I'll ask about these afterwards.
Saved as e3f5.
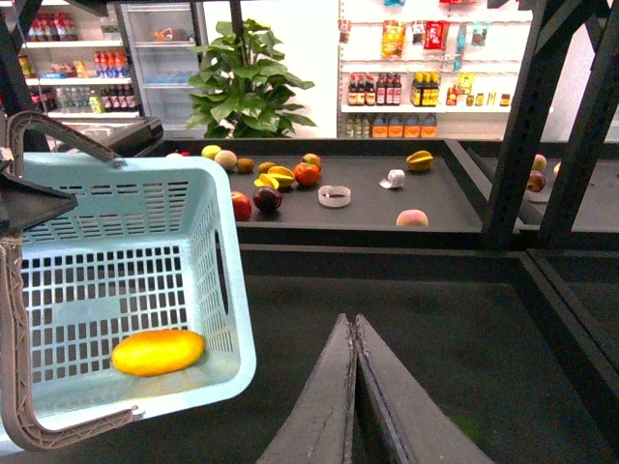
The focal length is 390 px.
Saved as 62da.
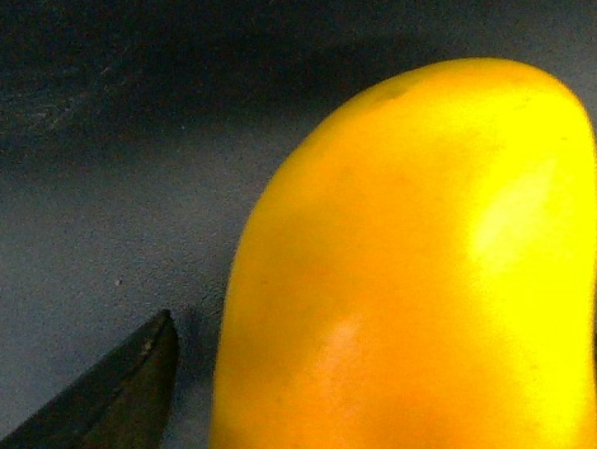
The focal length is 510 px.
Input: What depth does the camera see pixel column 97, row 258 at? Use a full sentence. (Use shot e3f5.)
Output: Pixel column 97, row 258 lies at roughly 589 millimetres from the camera.
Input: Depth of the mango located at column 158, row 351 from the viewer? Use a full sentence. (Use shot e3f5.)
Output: Along the camera's viewing axis, the mango located at column 158, row 351 is 523 millimetres out.
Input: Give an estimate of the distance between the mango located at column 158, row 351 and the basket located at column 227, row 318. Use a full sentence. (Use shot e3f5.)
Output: Measured point to point, the mango located at column 158, row 351 and the basket located at column 227, row 318 are 138 millimetres apart.
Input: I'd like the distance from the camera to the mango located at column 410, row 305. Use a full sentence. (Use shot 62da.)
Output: The photo places the mango located at column 410, row 305 at a depth of 67 millimetres.
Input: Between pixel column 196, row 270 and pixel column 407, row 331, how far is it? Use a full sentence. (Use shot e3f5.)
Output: A straight line from pixel column 407, row 331 to pixel column 196, row 270 would be 397 millimetres long.
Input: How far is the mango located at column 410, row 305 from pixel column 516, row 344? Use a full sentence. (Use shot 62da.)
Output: The actual distance between the mango located at column 410, row 305 and pixel column 516, row 344 is close to 15 millimetres.
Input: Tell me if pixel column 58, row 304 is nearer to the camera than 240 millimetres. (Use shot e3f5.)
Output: nope
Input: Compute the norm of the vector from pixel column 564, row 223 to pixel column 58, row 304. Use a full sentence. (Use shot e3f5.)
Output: Measured point to point, pixel column 564, row 223 and pixel column 58, row 304 are 976 millimetres apart.
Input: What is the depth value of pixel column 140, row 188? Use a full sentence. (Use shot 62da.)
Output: Measured from the camera, pixel column 140, row 188 is 109 millimetres away.
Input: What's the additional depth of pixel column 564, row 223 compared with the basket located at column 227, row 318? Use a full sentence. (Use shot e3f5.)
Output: Depth-wise, pixel column 564, row 223 exceeds the basket located at column 227, row 318 by 382 millimetres.
